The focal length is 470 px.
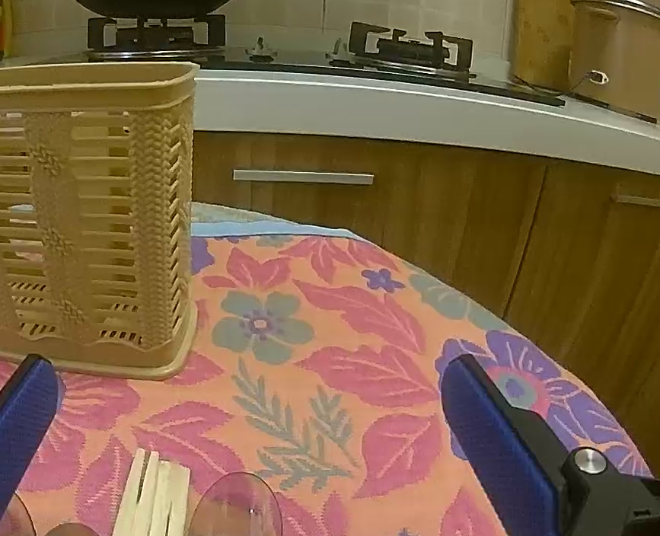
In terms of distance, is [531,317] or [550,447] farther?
[531,317]

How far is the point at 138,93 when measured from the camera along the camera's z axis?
0.153m

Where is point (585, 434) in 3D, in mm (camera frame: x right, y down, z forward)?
(145, 93, 221)

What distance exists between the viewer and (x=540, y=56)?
0.985 metres

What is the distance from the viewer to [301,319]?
284 millimetres

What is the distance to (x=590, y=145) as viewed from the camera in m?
0.501

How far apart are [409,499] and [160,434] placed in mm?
114

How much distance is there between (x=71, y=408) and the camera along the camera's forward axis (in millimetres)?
192

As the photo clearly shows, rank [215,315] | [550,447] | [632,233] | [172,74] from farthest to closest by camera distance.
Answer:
[632,233] > [215,315] > [172,74] > [550,447]

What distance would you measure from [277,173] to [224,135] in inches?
2.56

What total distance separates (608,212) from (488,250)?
202mm

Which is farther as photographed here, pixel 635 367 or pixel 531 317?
pixel 635 367

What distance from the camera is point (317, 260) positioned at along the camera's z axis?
1.139 feet

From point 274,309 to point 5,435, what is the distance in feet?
0.719

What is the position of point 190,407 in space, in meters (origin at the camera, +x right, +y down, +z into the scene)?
(-0.065, 0.068, 0.210)

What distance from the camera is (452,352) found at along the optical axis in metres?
0.274

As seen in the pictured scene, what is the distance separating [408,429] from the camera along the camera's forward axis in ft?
0.716

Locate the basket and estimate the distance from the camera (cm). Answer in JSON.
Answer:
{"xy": [34, 212], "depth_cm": 17.0}
